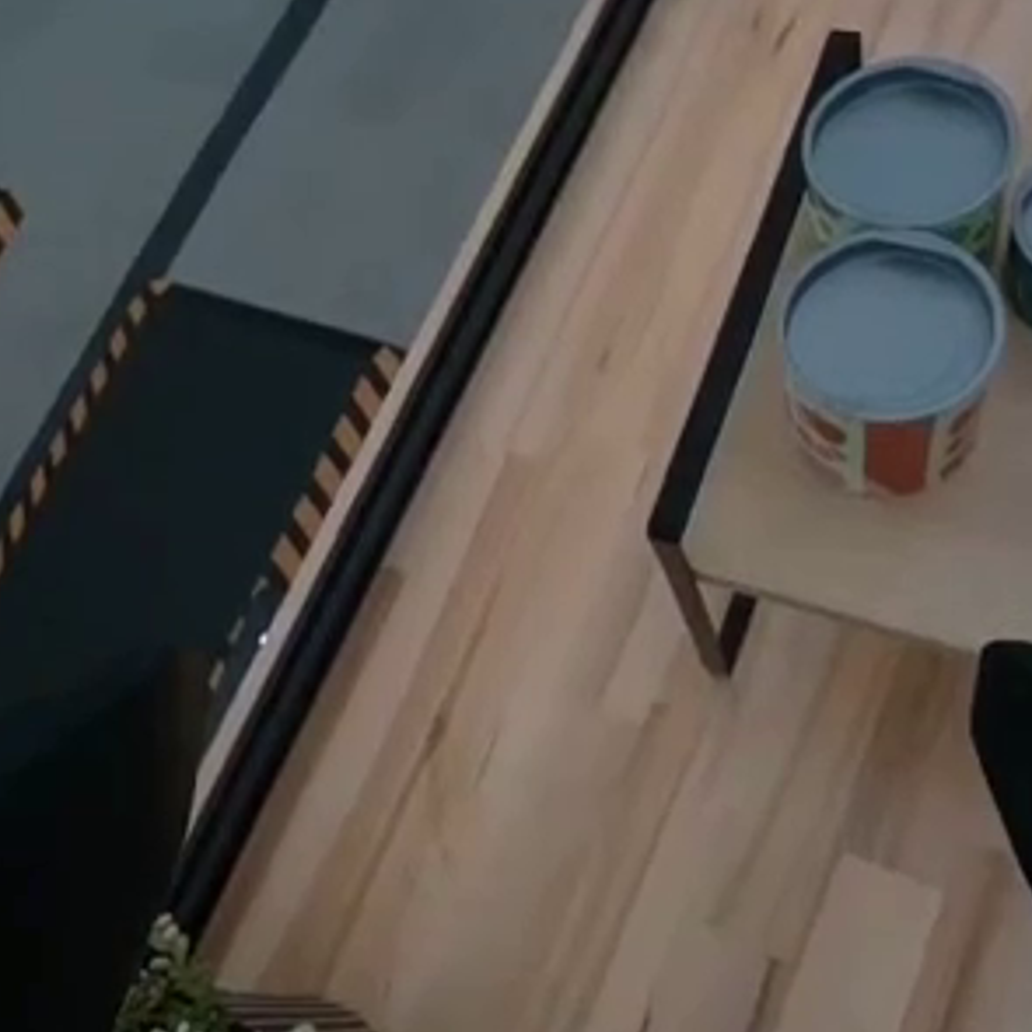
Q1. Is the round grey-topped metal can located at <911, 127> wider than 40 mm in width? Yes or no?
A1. yes

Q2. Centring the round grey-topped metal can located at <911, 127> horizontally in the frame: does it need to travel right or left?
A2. left

